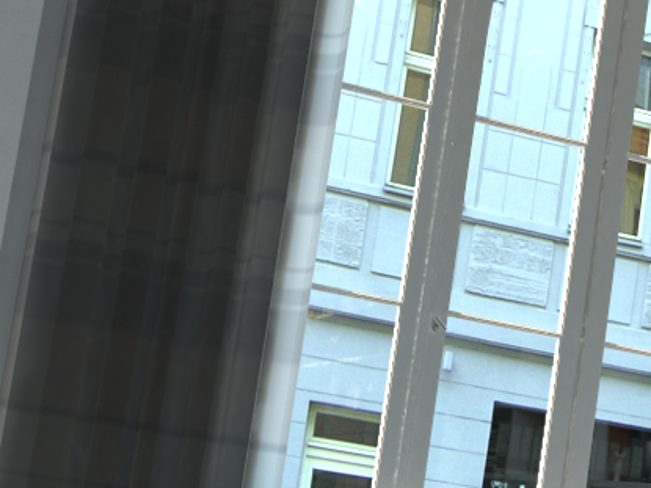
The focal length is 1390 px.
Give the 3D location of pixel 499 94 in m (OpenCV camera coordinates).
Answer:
(0.53, -0.45, 4.32)

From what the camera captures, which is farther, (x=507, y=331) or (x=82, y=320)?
(x=507, y=331)

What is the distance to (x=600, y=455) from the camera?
4.28 metres

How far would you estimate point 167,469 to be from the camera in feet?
12.2

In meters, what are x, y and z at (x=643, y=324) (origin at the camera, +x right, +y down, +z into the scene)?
(1.00, 0.25, 4.39)

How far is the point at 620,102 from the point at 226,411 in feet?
5.40

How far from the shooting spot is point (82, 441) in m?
3.65

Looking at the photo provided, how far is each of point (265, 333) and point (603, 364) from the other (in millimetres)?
1185

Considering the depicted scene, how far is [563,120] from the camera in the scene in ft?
14.4

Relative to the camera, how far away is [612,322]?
4351mm

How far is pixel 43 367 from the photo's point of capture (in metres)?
3.63

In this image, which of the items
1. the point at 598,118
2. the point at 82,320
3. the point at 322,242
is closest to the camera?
the point at 82,320

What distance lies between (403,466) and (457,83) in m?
1.16

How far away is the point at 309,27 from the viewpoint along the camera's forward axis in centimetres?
389

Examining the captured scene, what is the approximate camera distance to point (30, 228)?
11.8 ft

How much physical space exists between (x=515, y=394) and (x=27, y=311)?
150cm

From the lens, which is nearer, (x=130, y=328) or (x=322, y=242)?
(x=130, y=328)

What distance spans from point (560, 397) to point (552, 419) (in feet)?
0.24

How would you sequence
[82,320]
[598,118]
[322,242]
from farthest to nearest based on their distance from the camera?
1. [598,118]
2. [322,242]
3. [82,320]

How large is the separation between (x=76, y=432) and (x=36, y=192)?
2.10ft

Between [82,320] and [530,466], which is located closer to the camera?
[82,320]

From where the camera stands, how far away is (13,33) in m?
3.63

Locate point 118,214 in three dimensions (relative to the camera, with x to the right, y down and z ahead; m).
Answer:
(-0.56, -0.08, 3.77)
